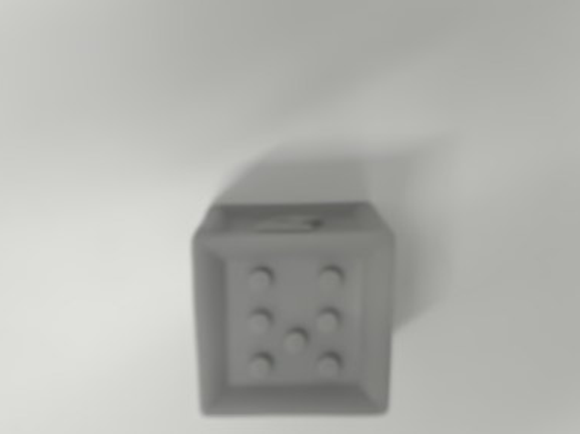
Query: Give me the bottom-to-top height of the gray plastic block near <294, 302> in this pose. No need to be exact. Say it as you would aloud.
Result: fifty-three millimetres
